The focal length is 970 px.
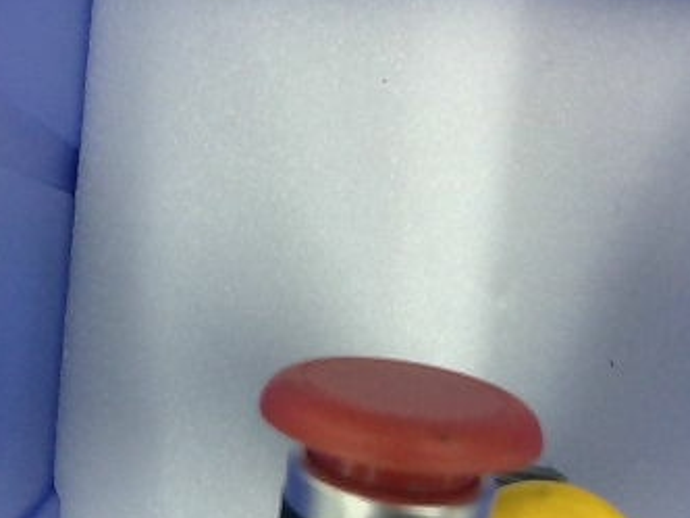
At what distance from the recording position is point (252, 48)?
23.3 centimetres

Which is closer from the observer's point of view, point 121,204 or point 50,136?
point 50,136

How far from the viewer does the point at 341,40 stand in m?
0.235

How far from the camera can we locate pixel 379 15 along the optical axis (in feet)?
0.774

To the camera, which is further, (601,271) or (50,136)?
(601,271)

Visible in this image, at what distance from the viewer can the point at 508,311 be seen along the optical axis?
0.239 metres

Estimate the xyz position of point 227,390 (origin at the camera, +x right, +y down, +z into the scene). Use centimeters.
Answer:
(-2.8, 3.2, 23.1)

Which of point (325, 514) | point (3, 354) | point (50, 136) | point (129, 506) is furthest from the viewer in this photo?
point (129, 506)

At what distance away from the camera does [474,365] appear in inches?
9.37

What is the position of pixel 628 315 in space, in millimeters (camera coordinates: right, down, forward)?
(69, 14, 241)

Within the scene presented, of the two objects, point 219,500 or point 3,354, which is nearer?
point 3,354

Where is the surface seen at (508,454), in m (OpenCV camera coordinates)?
(0.023, 0.028, 0.138)

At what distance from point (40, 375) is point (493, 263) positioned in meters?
0.110

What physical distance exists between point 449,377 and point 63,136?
4.19 inches

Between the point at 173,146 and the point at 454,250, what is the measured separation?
0.237 feet

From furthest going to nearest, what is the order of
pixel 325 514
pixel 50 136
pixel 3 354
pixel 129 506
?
pixel 129 506 → pixel 50 136 → pixel 3 354 → pixel 325 514

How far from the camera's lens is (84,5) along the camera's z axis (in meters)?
0.222

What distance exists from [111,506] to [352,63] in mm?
121

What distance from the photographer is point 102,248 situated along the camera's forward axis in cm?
22.8

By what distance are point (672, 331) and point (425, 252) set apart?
6.4cm

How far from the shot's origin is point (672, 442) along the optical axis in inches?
9.53

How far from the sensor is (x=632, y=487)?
241 millimetres

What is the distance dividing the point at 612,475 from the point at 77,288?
0.138 meters
